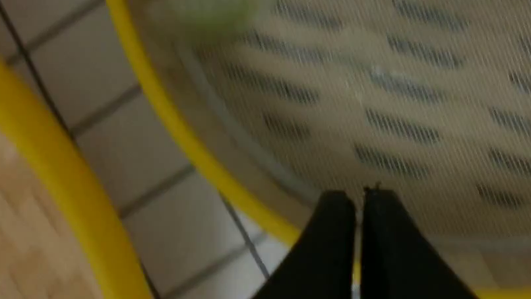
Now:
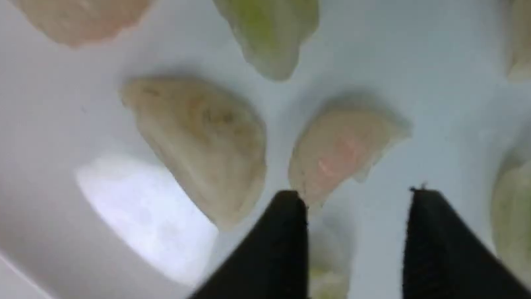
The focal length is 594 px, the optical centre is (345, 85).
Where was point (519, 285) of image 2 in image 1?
on the gripper
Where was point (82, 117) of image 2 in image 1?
out of view
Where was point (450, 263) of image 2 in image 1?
on the gripper
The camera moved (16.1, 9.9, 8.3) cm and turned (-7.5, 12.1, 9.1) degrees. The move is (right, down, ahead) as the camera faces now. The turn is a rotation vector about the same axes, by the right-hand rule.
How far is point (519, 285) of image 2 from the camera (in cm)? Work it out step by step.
Match in image 1: it moves with the camera, so can't triangulate
Depth ≈ 8.2 cm
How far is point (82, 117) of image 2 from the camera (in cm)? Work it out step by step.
Match in image 1: out of view, so can't triangulate
Depth ≈ 19.5 cm
